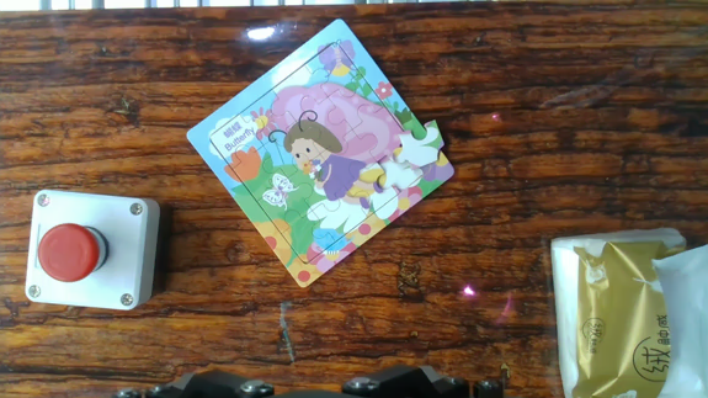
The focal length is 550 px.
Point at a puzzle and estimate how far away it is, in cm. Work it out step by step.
Location: (318, 148)
Endpoints: (267, 72), (384, 225)
Apparent span = sqrt((384 - 267)**2 + (225 - 72)**2) = 193 px
Real span ~ 14.3 cm
Distance = focal length * real span / apparent span = 550 * 14.3 / 193 = 40.8 cm
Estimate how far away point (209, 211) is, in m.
0.416
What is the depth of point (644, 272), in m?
0.360
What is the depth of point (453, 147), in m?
0.420
